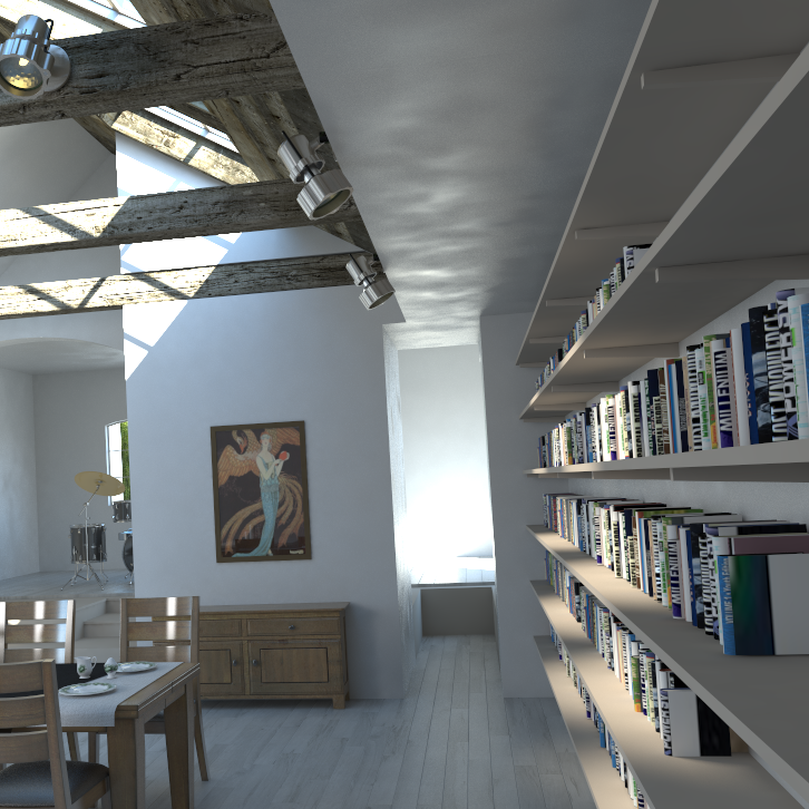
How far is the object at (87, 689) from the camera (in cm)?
432.2
